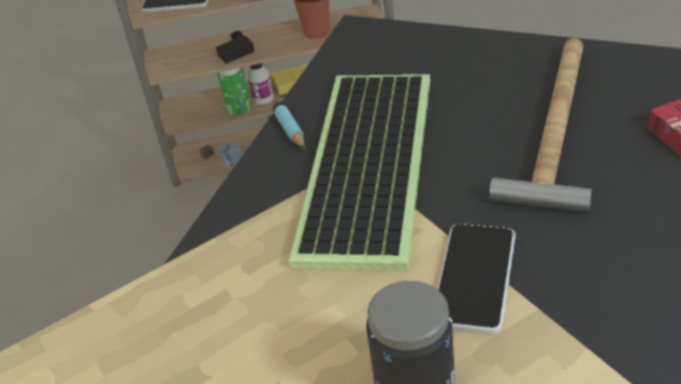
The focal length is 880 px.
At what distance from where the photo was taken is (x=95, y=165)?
2.286 meters

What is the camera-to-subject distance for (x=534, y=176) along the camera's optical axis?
101.2 cm

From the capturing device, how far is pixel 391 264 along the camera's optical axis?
94.6cm

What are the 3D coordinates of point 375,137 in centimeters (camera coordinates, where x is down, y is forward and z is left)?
(-6.9, 110.7, -4.4)

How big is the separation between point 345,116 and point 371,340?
1.454 ft

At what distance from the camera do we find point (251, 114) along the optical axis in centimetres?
210.6

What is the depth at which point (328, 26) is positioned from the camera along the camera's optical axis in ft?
6.722

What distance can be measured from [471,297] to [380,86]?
1.279 feet

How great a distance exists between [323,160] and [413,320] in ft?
1.200

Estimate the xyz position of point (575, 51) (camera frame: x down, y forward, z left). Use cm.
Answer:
(-19.0, 118.9, -31.7)

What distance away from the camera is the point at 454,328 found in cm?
88.0

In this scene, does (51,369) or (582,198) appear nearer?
(51,369)

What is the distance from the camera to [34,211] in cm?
217.1

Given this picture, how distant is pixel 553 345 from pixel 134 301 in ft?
1.460

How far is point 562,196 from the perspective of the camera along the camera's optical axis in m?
0.979
